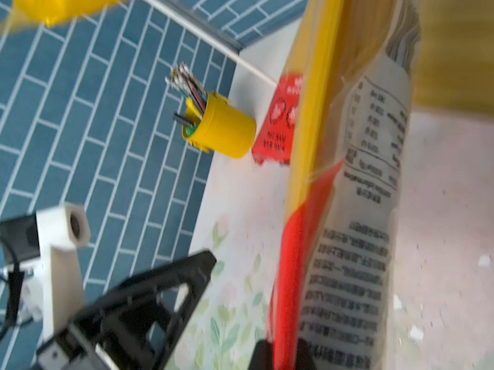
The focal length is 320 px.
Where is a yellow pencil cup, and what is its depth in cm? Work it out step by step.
Pixel: (224, 133)
Opposite edges: (213, 150), (225, 98)
Span in pixels = √((225 − 213)² + (150 − 98)²) = 53 px
Actual span ≈ 9.6 cm
Depth = focal length × actual span ÷ span in pixels = 320 × 9.6 ÷ 53 = 58.0 cm
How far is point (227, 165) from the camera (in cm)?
68.0
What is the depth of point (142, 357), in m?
0.190
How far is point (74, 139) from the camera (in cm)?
59.9
